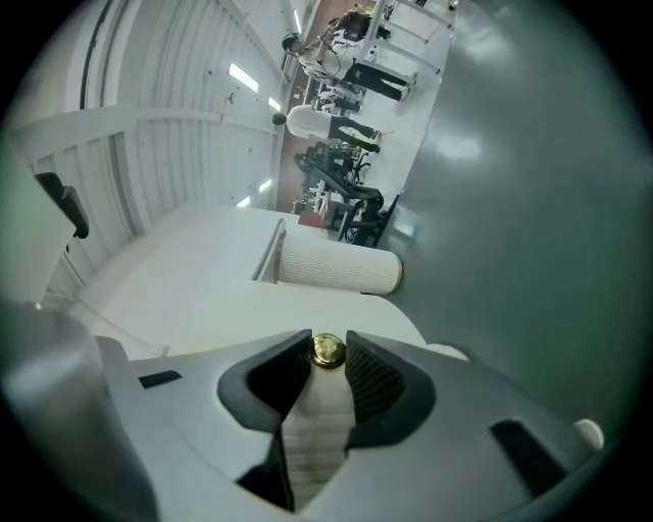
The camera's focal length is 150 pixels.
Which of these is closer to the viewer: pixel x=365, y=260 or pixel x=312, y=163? Pixel x=365, y=260
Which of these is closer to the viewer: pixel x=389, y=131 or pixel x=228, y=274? Pixel x=228, y=274
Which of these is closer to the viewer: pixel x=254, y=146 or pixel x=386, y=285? Pixel x=386, y=285
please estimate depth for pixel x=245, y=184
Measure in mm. About 3804 millimeters
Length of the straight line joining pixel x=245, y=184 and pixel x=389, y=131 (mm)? About 3831 millimeters
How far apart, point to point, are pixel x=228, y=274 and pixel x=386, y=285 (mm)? About 1114 millimeters
